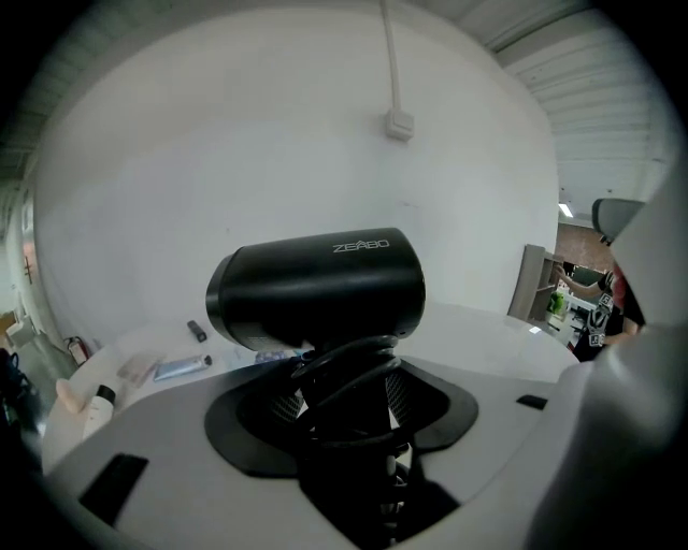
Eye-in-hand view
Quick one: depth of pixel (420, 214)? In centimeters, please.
52.6
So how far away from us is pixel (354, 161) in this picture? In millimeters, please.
431
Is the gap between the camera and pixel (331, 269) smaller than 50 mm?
no
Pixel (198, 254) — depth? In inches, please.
16.4
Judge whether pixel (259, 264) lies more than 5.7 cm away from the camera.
yes
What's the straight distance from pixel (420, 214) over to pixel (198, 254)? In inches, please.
30.0
